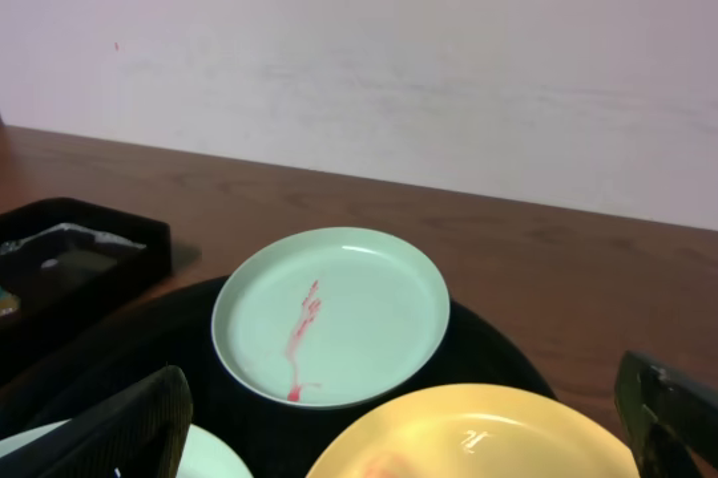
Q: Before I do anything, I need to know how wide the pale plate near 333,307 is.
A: In reality, the pale plate near 333,307 is 17.9 cm wide.
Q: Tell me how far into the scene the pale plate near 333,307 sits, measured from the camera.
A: The camera is separated from the pale plate near 333,307 by 35.4 cm.
